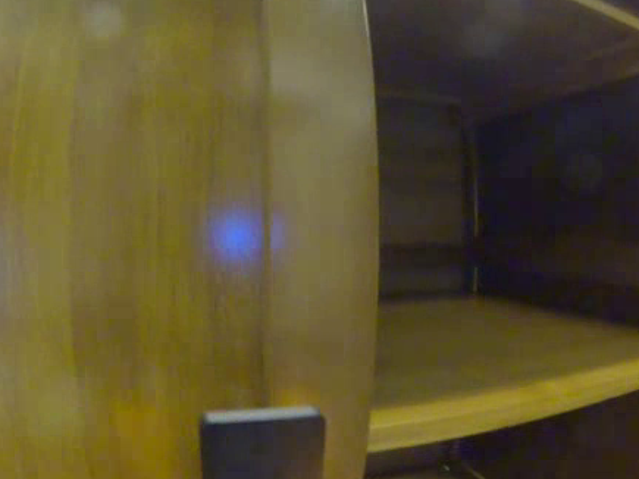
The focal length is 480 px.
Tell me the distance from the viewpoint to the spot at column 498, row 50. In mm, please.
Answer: 316 millimeters
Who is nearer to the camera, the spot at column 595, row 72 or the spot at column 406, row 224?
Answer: the spot at column 595, row 72
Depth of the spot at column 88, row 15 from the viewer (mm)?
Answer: 125 millimeters
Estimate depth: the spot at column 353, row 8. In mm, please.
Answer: 149 millimeters
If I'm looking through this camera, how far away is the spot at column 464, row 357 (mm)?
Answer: 265 millimeters
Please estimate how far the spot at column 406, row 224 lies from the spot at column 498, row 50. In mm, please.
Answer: 295 millimeters
